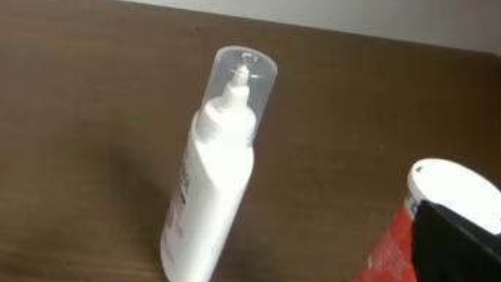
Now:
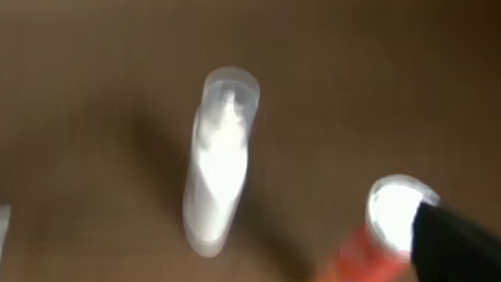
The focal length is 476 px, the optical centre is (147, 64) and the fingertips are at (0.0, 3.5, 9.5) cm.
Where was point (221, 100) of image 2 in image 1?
[232, 69]
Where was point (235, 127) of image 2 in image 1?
[246, 109]
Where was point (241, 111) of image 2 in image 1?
[254, 87]
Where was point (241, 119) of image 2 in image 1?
[253, 99]
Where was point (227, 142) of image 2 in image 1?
[235, 126]
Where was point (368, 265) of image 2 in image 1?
[407, 271]
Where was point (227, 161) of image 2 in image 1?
[233, 151]
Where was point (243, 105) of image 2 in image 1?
[256, 79]
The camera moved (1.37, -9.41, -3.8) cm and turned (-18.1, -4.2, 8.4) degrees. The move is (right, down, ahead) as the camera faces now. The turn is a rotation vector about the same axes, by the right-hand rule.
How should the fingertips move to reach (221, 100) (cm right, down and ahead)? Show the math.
Match in image 1: (232, 69)
Lens distortion: small
Without the rotation = (232, 69) rotated by (18.1, 4.2, -8.4) degrees = (262, -103)
Disparity in y = -103 - 100 = -203 px
Pixels from centre = -103 - 64 = -167 px
Depth = (focal length * move down - pixels from centre * move ahead) / disparity = (476 * (-9.41) - (-167) * (-3.8)) / (-203) = (-4479.16 - 634.6) / (-203) = -5113.76 / (-203) = 25.2 cm
Right of the camera = (x - centre x) * depth / focal length = (221 - 147) * 25.2 / 476 = 3.9 cm
Down from the camera = (y - centre y) * depth / focal length = (100 - 64) * 25.2 / 476 = 1.9 cm
Offset = (right, down, depth) - fingertips = (3.9, 1.9, 25.2) - (0.0, 3.5, 9.5) = (3.9, -1.6, 15.7) cm
Between the fingers? no
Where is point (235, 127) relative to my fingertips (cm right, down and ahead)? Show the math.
Match in image 1: (246, 109)
Lens distortion: small
Without the rotation = (246, 109) rotated by (18.1, 4.2, -8.4) degrees = (281, -62)
Disparity in y = -62 - 127 = -189 px
Pixels from centre = -62 - 64 = -126 px
Depth = (focal length * move down - pixels from centre * move ahead) / disparity = (476 * (-9.41) - (-126) * (-3.8)) / (-189) = (-4479.16 - 478.8) / (-189) = -4957.96 / (-189) = 26.2 cm
Right of the camera = (x - centre x) * depth / focal length = (235 - 147) * 26.2 / 476 = 4.8 cm
Down from the camera = (y - centre y) * depth / focal length = (127 - 64) * 26.2 / 476 = 3.5 cm
Offset = (right, down, depth) - fingertips = (4.8, 3.5, 26.2) - (0.0, 3.5, 9.5) = (4.8, 0.0, 16.7) cm
Between the fingers? no
